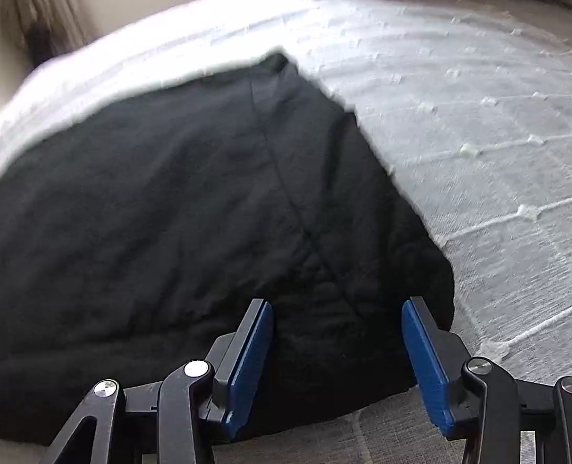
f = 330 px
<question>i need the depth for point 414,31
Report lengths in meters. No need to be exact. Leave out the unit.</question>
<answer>0.41</answer>
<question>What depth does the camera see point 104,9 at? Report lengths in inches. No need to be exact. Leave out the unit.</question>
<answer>69</answer>
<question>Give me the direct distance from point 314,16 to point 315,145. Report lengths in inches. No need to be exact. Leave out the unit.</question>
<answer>20</answer>
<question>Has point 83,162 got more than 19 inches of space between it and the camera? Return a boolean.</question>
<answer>false</answer>
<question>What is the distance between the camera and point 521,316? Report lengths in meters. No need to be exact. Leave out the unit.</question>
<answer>0.13</answer>
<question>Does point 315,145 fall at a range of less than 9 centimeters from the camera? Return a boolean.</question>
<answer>false</answer>
